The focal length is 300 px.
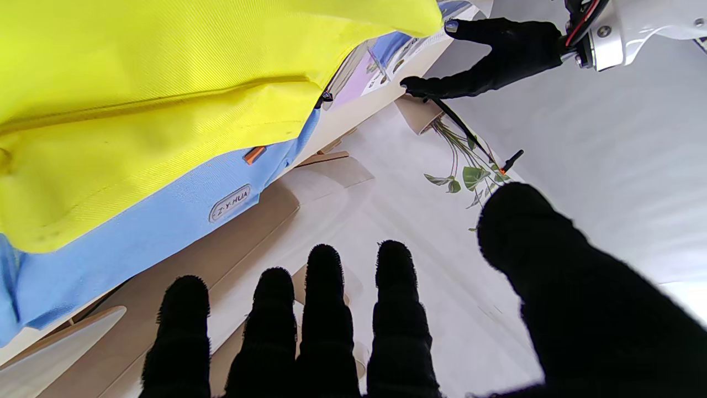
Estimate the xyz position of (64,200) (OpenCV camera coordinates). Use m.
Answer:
(-0.120, 0.001, 0.130)

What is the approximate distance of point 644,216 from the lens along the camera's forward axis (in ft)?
2.90

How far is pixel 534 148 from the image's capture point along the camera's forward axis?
989 millimetres

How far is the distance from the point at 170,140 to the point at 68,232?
0.06 meters

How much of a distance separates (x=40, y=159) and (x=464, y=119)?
114.4cm

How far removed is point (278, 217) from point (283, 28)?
1.623 ft

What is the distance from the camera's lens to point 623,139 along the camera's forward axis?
0.83 m

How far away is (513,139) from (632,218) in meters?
0.42

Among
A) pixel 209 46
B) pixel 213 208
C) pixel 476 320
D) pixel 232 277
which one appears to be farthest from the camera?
pixel 476 320

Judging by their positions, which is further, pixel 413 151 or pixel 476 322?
pixel 413 151

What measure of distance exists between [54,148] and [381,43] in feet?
1.10

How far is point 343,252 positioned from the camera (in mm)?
659

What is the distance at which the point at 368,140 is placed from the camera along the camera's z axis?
3.039 feet

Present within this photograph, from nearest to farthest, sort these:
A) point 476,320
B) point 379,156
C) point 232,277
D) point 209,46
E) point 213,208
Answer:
point 209,46 < point 213,208 < point 232,277 < point 476,320 < point 379,156

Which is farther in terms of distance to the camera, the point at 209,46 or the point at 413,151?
the point at 413,151

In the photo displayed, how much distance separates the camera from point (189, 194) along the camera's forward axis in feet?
0.81

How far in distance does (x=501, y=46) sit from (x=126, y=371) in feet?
2.23

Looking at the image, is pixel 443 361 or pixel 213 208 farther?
pixel 443 361

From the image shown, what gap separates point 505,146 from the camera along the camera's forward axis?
3.413 ft

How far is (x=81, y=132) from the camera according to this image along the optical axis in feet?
0.41

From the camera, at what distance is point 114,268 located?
234mm

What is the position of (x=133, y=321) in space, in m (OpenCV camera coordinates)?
(-0.328, 0.197, 0.476)

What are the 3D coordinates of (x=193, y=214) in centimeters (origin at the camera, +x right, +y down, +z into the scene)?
(-13.1, 1.4, 26.9)
